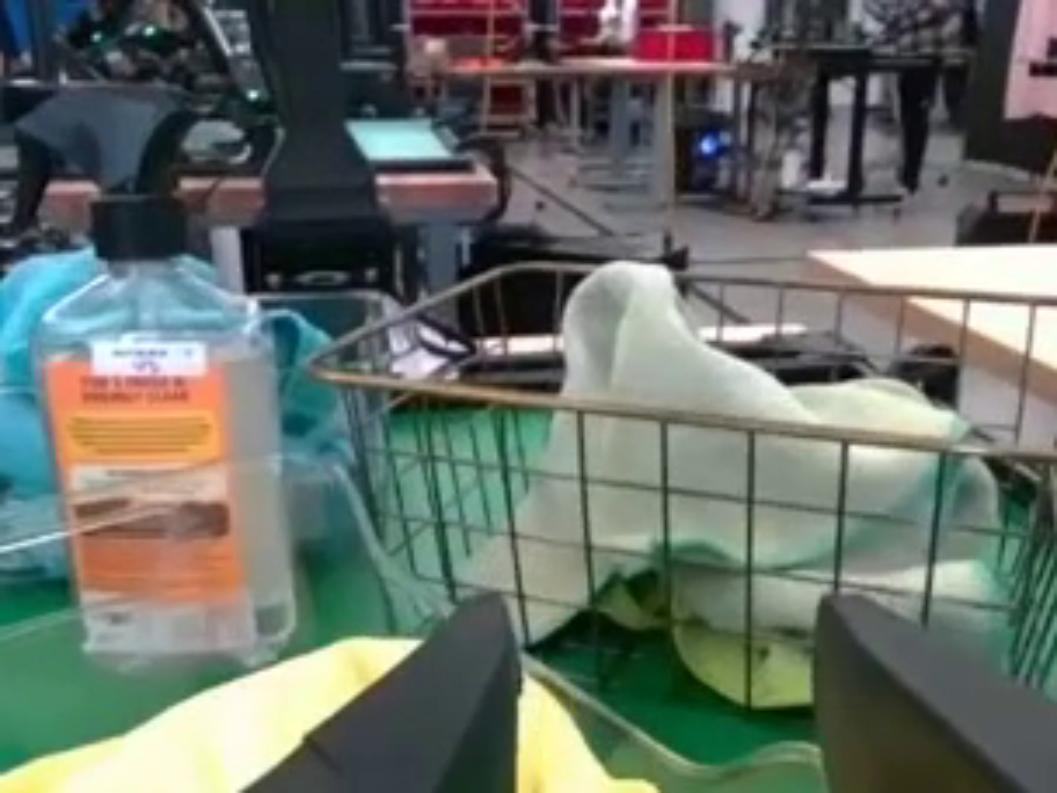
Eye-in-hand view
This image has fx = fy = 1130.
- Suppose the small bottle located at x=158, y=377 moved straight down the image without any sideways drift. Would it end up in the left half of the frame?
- Yes.
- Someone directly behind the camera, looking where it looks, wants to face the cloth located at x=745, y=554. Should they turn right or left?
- Right.
